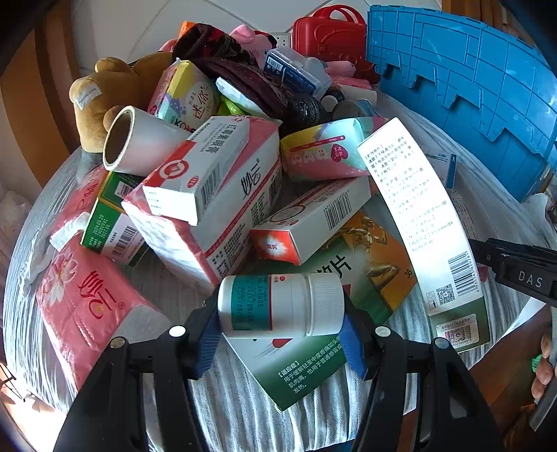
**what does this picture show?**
a black gripper is holding a small white cylinder in front of a messy pile of boxes, packets and other items on a cloth-covered surface.

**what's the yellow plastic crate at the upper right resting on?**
the crate is blue, and it's on the striped cloth

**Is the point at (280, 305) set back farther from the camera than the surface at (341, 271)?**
no

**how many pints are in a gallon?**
8 pints

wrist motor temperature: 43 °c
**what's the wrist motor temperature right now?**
43 °c

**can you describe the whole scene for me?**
a big pile of packaged goods, mostly boxes and packets, is heaped on a light striped cloth, with a plush toy and a red case toward the back. a blue plastic crate stands at the upper right. black gripper fingers reach in from the bottom and hold a white cylinder with a teal label.

